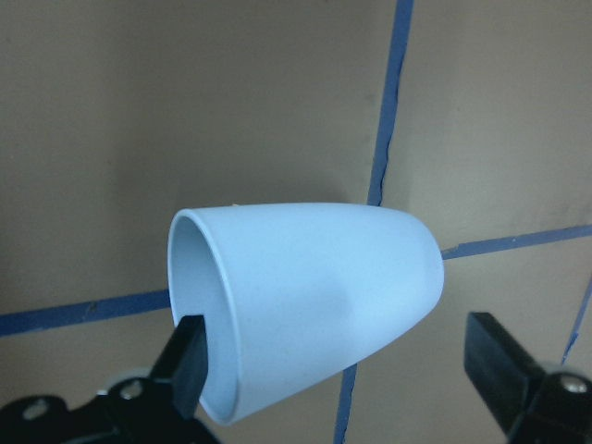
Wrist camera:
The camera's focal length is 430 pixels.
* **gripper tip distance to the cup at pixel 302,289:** 2.6 cm
